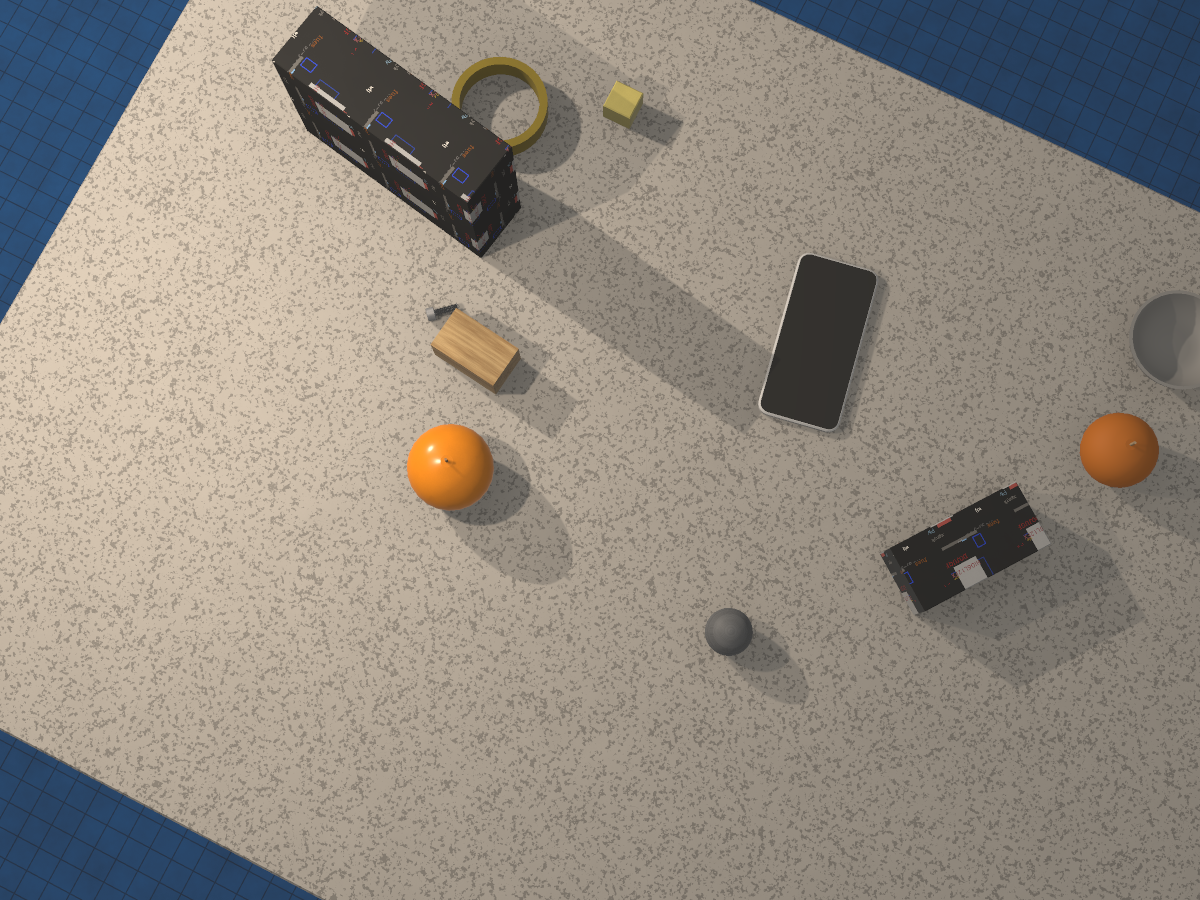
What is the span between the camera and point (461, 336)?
1.390 m

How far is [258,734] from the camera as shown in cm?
137.3

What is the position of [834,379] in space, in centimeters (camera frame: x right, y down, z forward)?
(21.8, -6.5, 141.9)

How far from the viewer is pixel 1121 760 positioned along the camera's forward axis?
1372 mm

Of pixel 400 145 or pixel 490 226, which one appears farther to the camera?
pixel 490 226

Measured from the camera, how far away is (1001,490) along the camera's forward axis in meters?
1.359

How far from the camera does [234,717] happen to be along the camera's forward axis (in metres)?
1.375

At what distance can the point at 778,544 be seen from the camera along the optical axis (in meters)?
1.402

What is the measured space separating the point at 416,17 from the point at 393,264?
0.249m

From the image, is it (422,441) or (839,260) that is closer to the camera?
(422,441)

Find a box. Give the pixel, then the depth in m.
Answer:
(400, 131), 1.292 m

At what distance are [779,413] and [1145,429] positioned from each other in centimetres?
32.5

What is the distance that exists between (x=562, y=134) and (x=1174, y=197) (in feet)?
4.275

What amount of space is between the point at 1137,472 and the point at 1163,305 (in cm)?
17.5

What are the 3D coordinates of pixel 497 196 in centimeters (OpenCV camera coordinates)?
(-9.1, -22.5, 135.3)

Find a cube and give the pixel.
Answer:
(623, 104)

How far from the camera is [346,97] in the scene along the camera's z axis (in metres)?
1.297

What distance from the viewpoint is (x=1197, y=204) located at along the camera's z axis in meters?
2.373
